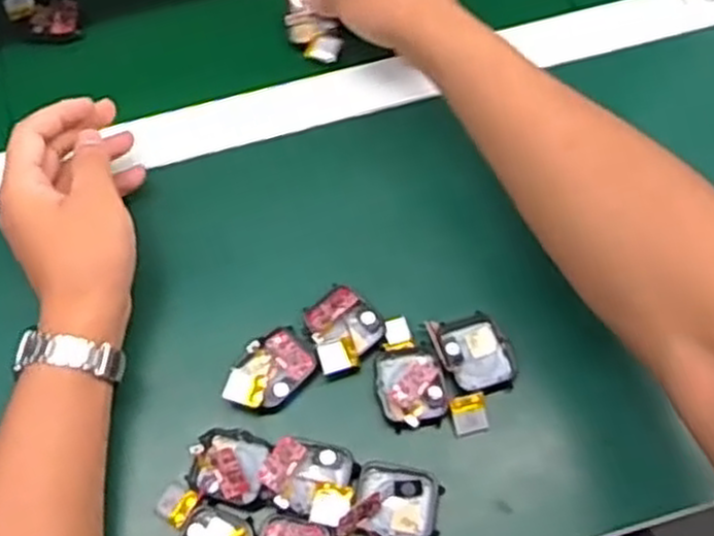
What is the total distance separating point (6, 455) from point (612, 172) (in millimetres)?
322

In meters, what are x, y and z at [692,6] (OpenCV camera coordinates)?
(0.236, -0.184, 0.589)

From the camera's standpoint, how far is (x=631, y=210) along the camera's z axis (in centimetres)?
39.3

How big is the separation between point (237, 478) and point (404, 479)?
0.294ft

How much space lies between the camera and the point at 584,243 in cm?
41.3

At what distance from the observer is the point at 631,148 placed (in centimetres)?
40.4

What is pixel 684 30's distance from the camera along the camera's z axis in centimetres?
58.7

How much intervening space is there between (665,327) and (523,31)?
318 mm

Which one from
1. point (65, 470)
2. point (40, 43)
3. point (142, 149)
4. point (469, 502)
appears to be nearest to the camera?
point (65, 470)

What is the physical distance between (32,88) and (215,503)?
0.320 m

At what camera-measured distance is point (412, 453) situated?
455 mm

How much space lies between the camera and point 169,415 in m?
0.476

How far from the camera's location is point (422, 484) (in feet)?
1.445

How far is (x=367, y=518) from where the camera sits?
1.404 feet

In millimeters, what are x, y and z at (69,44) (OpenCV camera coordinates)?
(-204, -159, 571)

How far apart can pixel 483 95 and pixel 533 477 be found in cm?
21.0

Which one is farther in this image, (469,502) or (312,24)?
(312,24)

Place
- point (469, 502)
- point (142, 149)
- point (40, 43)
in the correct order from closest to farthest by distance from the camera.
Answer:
1. point (469, 502)
2. point (142, 149)
3. point (40, 43)

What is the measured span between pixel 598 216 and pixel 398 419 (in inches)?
5.92

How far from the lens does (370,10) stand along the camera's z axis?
1.646ft

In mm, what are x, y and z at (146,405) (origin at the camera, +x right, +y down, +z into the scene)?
(-122, 80, 468)

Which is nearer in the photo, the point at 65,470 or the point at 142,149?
the point at 65,470

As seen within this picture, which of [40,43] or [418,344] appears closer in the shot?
[418,344]
